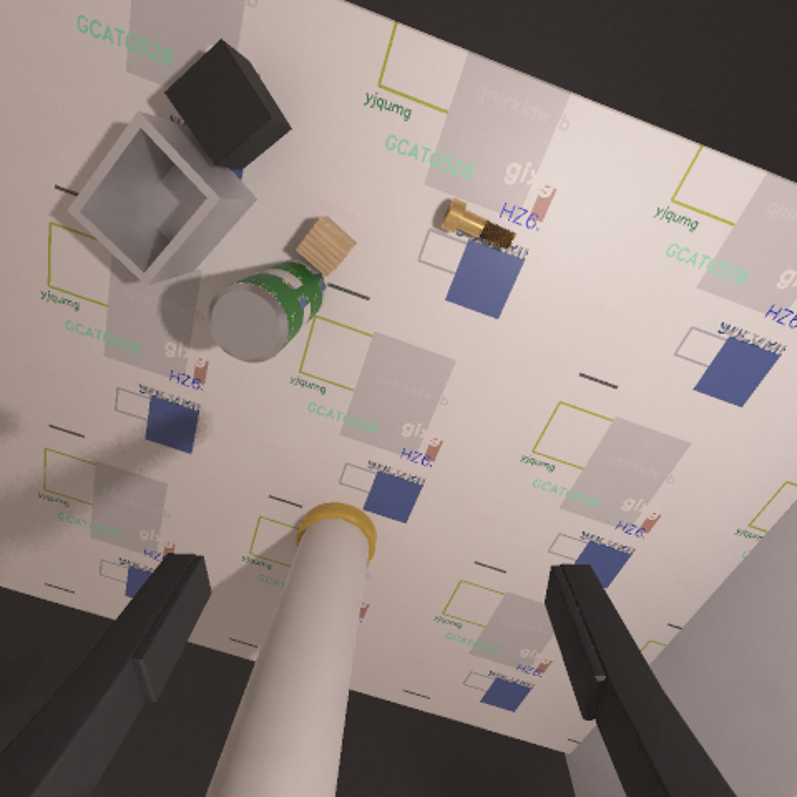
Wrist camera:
Is the cube at [228, 107] to the gripper's left or to its right?
[1] right [2] left
=> [2] left
gripper pushed 50 centimeters where it points... still short of the bolt at [475, 224]?
[1] Yes [2] No
=> [2] No
Give the horizontal offset in the image from the fingertips to the can at [266, 309].
[1] left: 8.3 centimeters [2] right: 8.3 centimeters
=> [1] left: 8.3 centimeters
Are the jaws nearer the block at [326, 246] or the bin at [160, 200]?
[1] the bin [2] the block
=> [2] the block
lateral/vertical alignment correction for the bolt at [475, 224]
[1] left: 5.9 centimeters / up: 6.7 centimeters [2] right: 5.9 centimeters / down: 6.7 centimeters [3] right: 5.9 centimeters / up: 6.7 centimeters [4] left: 5.9 centimeters / down: 6.7 centimeters
=> [3] right: 5.9 centimeters / up: 6.7 centimeters
is the spot at pixel [578, 329] more right than the gripper fingers
[1] Yes [2] No
=> [1] Yes
